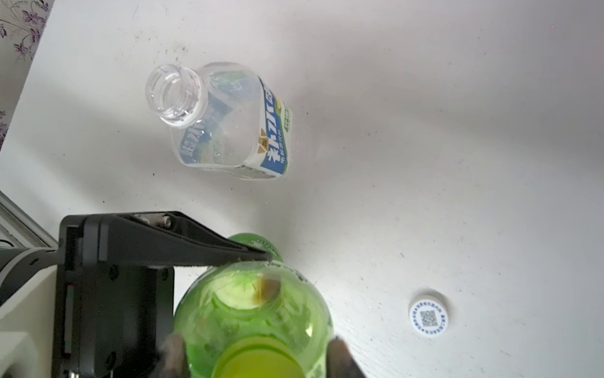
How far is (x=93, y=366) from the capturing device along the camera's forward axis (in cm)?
13.6

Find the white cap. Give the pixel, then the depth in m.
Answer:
(429, 318), 0.304 m

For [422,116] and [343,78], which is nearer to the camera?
[422,116]

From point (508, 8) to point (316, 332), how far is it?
31.6 cm

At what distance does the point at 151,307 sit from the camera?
0.589 ft

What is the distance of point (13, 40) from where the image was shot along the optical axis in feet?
1.629

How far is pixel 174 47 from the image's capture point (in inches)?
15.62

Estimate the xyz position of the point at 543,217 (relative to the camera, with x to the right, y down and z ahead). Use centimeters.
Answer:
(18.6, 2.0, 29.0)

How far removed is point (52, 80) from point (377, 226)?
519 mm

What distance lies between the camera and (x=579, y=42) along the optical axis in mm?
291

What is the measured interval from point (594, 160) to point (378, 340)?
0.214 meters

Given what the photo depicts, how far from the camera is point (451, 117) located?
0.310 meters

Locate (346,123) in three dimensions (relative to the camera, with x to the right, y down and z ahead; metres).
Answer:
(0.042, -0.062, 0.333)

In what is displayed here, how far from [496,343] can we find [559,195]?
11.9 centimetres

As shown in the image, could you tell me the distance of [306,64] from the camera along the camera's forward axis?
0.349 m

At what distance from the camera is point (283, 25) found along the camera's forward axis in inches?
14.11

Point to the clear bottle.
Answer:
(226, 121)

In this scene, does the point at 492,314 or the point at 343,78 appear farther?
the point at 343,78

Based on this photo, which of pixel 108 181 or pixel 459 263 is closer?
pixel 459 263
